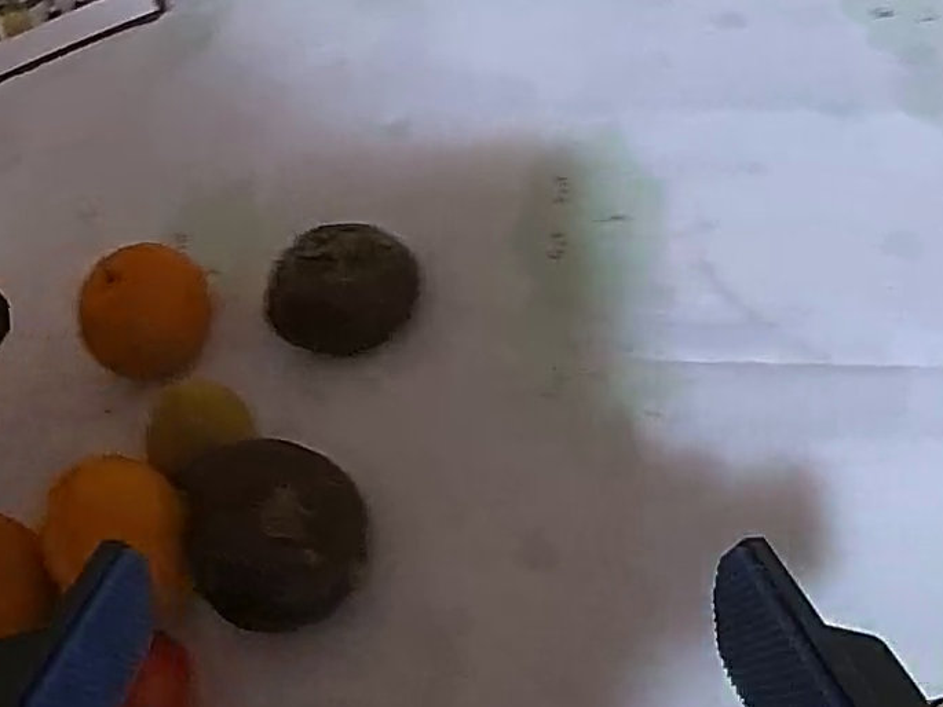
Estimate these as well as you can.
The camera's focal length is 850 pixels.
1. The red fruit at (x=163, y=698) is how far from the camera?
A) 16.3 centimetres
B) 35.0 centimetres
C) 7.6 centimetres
A)
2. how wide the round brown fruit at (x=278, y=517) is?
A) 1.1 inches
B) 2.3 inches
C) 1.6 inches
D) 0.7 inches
C)
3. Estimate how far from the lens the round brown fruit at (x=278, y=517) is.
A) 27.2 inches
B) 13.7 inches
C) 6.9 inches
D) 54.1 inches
C)
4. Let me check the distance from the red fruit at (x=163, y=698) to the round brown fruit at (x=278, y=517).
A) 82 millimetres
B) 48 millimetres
B)
